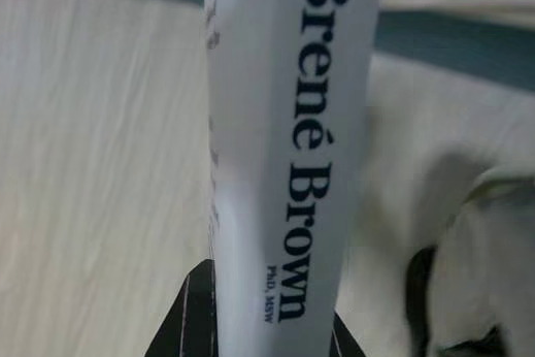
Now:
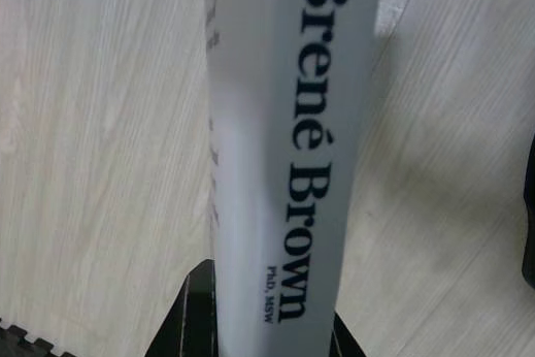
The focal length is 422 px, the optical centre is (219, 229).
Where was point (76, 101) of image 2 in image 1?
[63, 250]
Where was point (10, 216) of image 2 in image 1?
[3, 342]
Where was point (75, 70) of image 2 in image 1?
[63, 228]
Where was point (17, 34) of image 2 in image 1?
[18, 201]
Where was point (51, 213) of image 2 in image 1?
[38, 339]
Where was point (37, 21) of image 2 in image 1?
[34, 192]
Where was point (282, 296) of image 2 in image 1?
on the gripper
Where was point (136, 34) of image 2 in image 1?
[110, 203]
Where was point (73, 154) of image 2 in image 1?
[59, 291]
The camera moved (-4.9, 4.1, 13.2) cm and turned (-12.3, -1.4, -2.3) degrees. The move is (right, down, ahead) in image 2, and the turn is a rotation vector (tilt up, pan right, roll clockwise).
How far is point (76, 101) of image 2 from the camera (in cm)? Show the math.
Match in image 1: (63, 250)
Lens distortion: small
Without the rotation = (63, 250) rotated by (12.3, 1.4, 2.3) degrees = (74, 153)
Shift in y = 153 - 101 = 52 px
Pixels from centre = 153 - 229 = -76 px
Depth = (focal length × move down - pixels from centre × move ahead) / shift = (422 × 4.1 - (-76) × 13.2) / 52 = (1730.2 - (-1003.2)) / 52 = 2733.4 / 52 = 52.6 cm
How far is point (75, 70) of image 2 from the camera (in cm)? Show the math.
Match in image 1: (63, 228)
Lens distortion: small
Without the rotation = (63, 228) rotated by (12.3, 1.4, 2.3) degrees = (73, 130)
Shift in y = 130 - 70 = 60 px
Pixels from centre = 130 - 229 = -99 px
Depth = (focal length × move down - pixels from centre × move ahead) / shift = (422 × 4.1 - (-99) × 13.2) / 60 = (1730.2 - (-1306.8)) / 60 = 3037 / 60 = 50.6 cm
